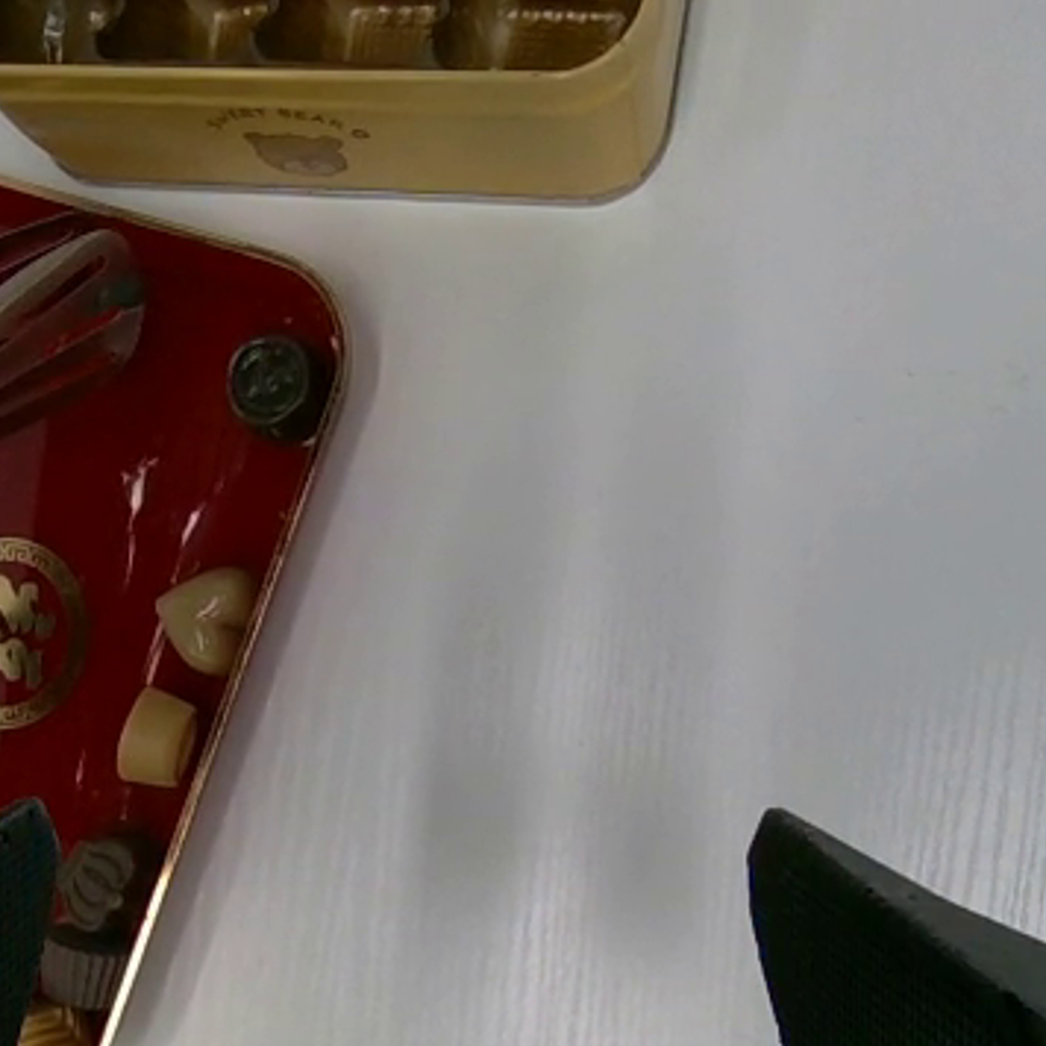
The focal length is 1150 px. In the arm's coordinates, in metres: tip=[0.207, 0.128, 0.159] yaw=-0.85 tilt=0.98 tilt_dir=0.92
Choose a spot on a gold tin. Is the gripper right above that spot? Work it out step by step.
Gold tin: pixel (515, 127)
Where the gripper would land: (569, 812)
Error right in the picture ≈ -0.006 m
Error up in the picture ≈ 0.157 m
Picture right, in the arm's axes = (cos(yaw), sin(yaw)) = (cos(-0.85), sin(-0.85)) = (0.660, -0.751)
Picture up, in the arm's axes = (-sin(yaw), cos(yaw)) = (0.751, 0.660)
Move = error right * picture right + error up * picture up = -0.006 * (0.660, -0.751) + 0.157 * (0.751, 0.660) = (0.114, 0.108) m
Target = tip + move = (0.207, 0.128) + (0.114, 0.108) = (0.321, 0.236) m
Length of the move = sqrt(0.114^2 + 0.108^2) = 0.157 m
Lined up (within 0.02 m)? 0.157 >= 0.02, so no
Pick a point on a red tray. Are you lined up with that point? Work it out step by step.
Red tray: pixel (142, 486)
Where the gripper would land: (569, 812)
Error right in the picture ≈ -0.118 m
Error up in the picture ≈ 0.089 m
Picture right, in the arm's axes = (cos(yaw), sin(yaw)) = (cos(-0.85), sin(-0.85)) = (0.660, -0.751)
Picture up, in the arm's axes = (-sin(yaw), cos(yaw)) = (0.751, 0.660)
Move = error right * picture right + error up * picture up = -0.118 * (0.660, -0.751) + 0.089 * (0.751, 0.660) = (-0.011, 0.147) m
Target = tip + move = (0.207, 0.128) + (-0.011, 0.147) = (0.196, 0.275) m
Length of the move = sqrt((-0.011)^2 + 0.147^2) = 0.147 m
Lined up (within 0.02 m)? 0.147 >= 0.02, so no
